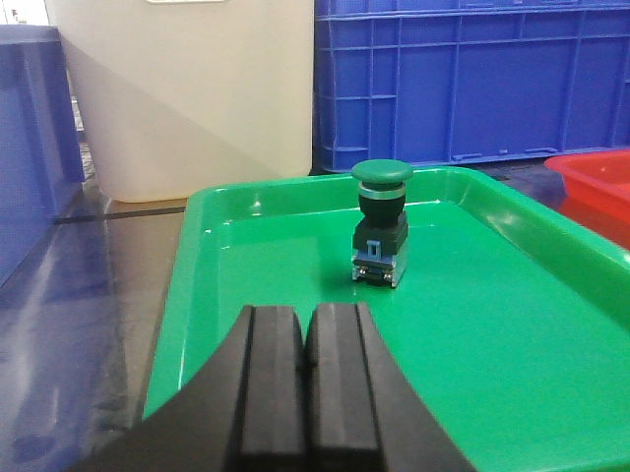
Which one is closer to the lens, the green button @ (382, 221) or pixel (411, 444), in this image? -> Pixel (411, 444) sits closer.
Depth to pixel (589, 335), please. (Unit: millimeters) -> I'd estimate 254 mm.
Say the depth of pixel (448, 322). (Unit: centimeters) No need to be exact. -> It's about 27 cm away.
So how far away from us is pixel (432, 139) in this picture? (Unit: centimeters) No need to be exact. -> 54 cm, roughly.
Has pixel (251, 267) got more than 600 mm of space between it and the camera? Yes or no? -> no
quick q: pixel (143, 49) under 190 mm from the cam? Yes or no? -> no
